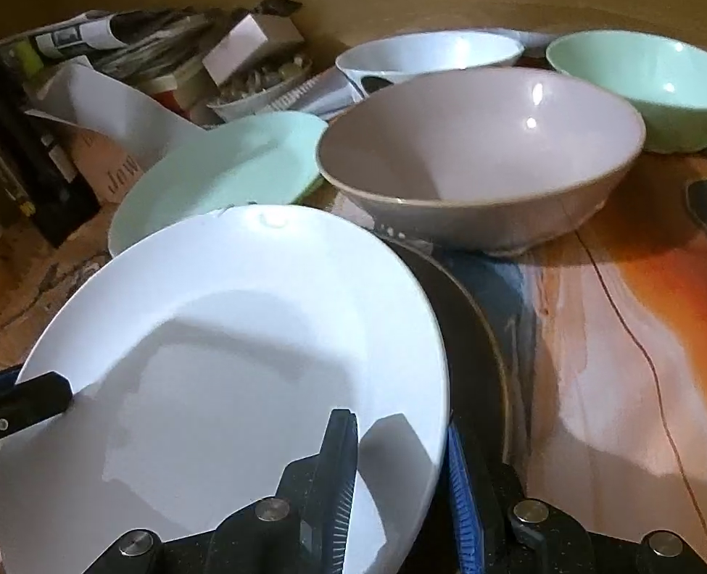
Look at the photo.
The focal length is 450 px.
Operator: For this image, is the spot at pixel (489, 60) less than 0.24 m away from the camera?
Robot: No.
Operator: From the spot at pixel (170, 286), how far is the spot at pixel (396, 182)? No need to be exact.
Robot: 13 cm.
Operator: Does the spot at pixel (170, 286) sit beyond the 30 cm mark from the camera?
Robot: No.
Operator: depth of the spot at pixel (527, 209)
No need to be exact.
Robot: 14 cm.
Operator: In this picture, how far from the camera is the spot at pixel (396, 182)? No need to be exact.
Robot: 24 cm.
